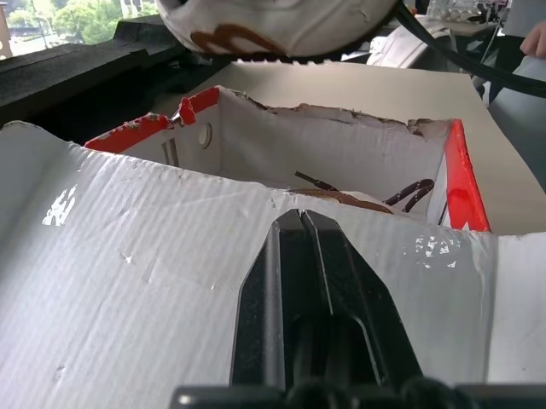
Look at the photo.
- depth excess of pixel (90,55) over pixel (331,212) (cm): 24
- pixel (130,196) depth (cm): 15
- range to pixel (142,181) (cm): 15
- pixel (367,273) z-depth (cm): 7
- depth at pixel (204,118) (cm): 27
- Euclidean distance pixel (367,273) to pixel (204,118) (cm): 23
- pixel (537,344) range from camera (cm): 9
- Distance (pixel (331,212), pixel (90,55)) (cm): 37
